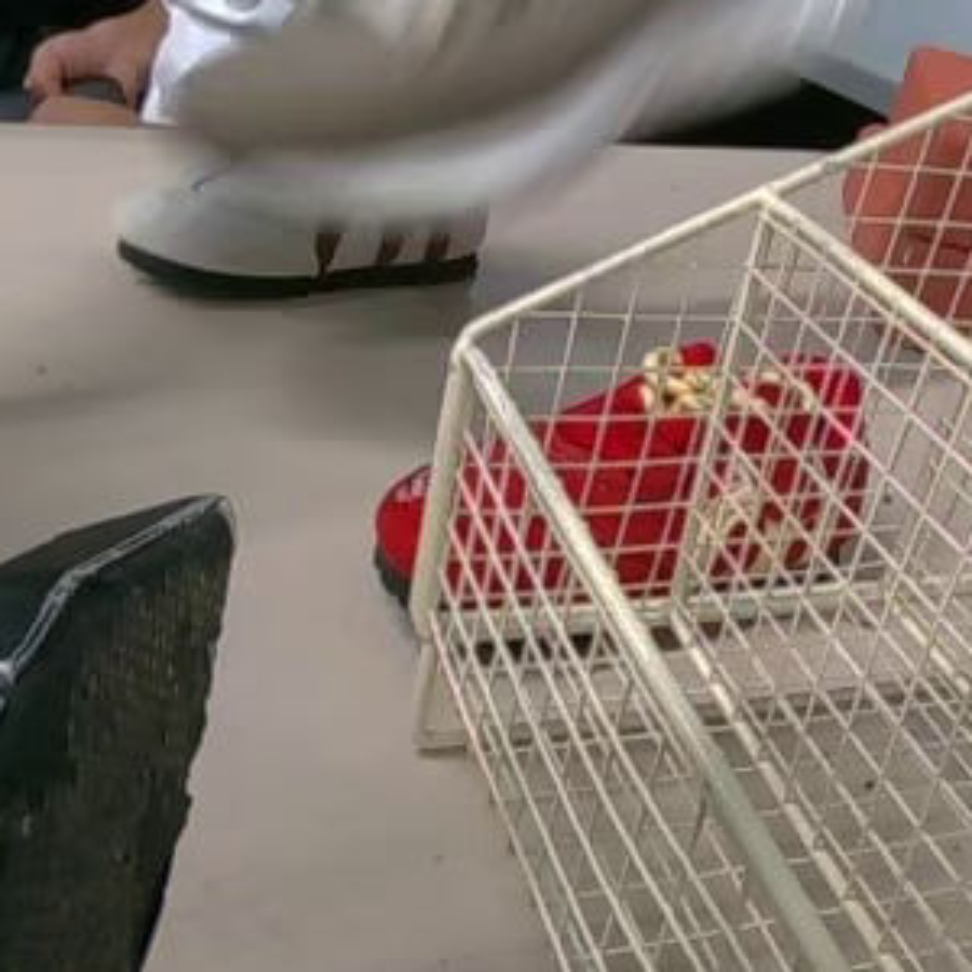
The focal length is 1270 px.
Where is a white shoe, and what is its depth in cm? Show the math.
Position in the image: (186, 234)
Opposite edges: (118, 215), (473, 274)
Span in the image = sqrt((473 - 118)^2 + (274 - 215)^2) = 360 px
Real span: about 14.8 cm
Distance = focal length * real span / span in the image = 1270 * 14.8 / 360 = 52.2 cm
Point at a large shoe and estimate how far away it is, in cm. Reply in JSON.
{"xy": [468, 50], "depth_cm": 34.3}
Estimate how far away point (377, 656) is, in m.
0.332
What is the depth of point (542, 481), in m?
0.240
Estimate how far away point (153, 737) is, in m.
0.084
